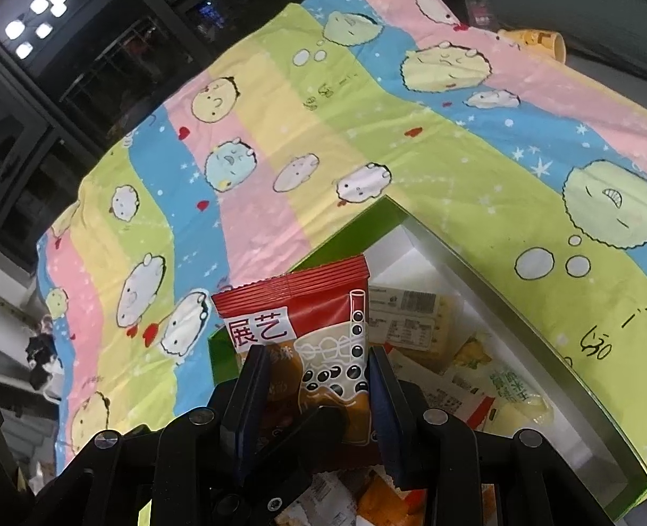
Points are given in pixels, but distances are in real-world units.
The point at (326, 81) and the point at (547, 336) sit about 0.520 metres from each other.
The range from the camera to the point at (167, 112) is 0.577 metres.
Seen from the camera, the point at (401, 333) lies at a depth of 0.221 metres.
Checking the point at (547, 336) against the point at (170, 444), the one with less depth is the point at (170, 444).
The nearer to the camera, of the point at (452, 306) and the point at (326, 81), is the point at (452, 306).
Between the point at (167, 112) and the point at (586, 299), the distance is 0.736 metres.
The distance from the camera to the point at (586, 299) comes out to 0.188 metres.
